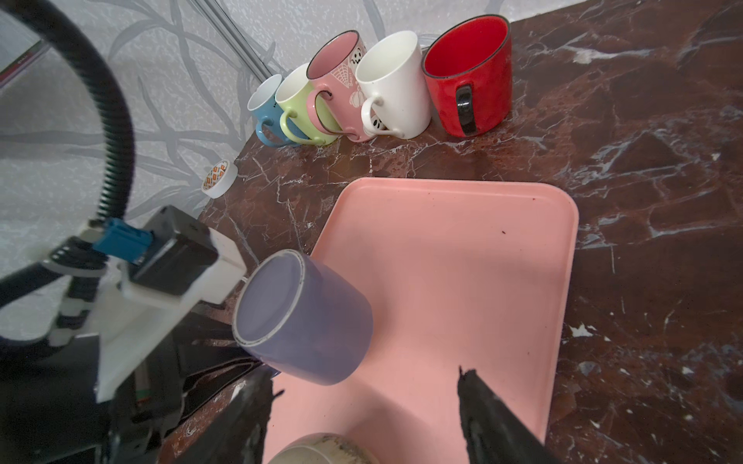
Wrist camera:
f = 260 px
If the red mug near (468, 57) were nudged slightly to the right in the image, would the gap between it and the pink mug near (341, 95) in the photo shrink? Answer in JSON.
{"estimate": "no"}
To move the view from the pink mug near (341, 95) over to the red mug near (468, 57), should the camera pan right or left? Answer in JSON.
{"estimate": "right"}
